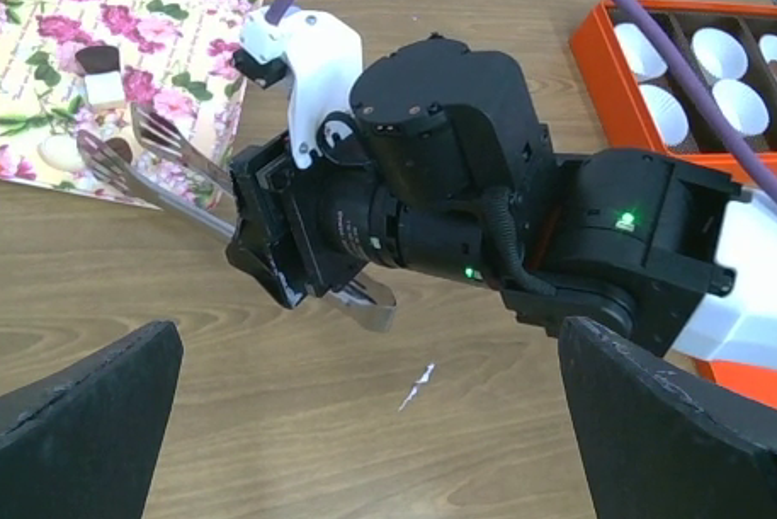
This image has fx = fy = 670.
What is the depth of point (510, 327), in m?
0.556
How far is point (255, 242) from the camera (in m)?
0.385
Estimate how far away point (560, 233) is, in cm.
28.0
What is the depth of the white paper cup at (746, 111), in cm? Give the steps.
Physical size ~ 6.9 cm
Endpoints: (722, 80), (761, 131)
Apparent size = sqrt((761 - 722)**2 + (131 - 80)**2) = 64 px
Depth = focal length * physical size / apparent size = 670 * 6.9 / 64 = 72.2 cm
